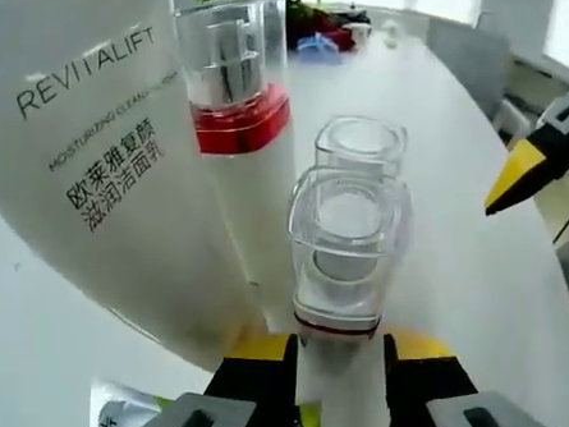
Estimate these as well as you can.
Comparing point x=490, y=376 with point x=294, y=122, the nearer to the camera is point x=490, y=376.
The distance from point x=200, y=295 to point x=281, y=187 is 5 cm.
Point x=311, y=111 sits 38 cm from the camera.
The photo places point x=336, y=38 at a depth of 67 cm.
